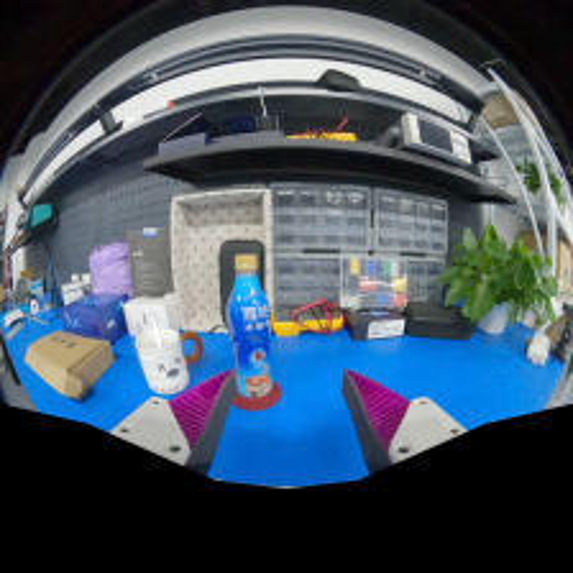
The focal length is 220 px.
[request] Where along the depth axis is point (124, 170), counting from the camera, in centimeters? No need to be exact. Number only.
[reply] 87
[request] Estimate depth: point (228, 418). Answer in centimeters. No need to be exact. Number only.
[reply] 34
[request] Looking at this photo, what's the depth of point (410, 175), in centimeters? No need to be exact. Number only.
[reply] 66
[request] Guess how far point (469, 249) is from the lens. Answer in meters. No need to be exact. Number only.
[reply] 0.56
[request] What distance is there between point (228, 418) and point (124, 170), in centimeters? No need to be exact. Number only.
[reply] 133
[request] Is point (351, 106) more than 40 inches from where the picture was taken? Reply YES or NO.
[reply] NO
